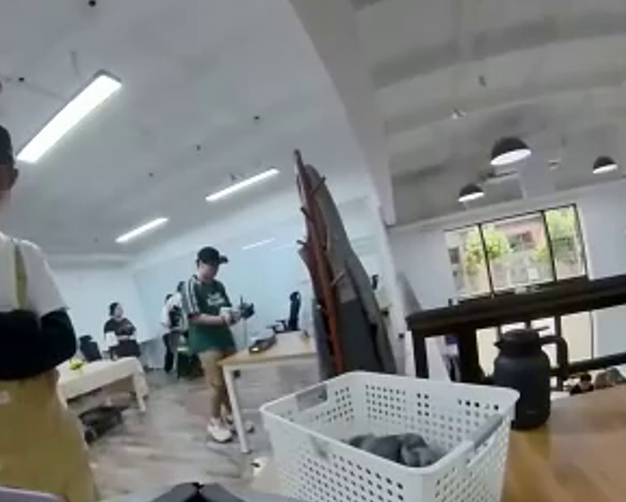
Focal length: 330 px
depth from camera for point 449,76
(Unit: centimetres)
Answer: Its depth is about 448.2 cm.
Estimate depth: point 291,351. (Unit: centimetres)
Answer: It's 212.9 cm away.
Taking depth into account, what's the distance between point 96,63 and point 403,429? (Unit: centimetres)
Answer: Around 345.7 cm, point to point.
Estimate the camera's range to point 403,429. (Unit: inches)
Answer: 22.5 in or so.
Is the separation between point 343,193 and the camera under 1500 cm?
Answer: yes
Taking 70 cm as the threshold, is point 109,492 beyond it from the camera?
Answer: yes
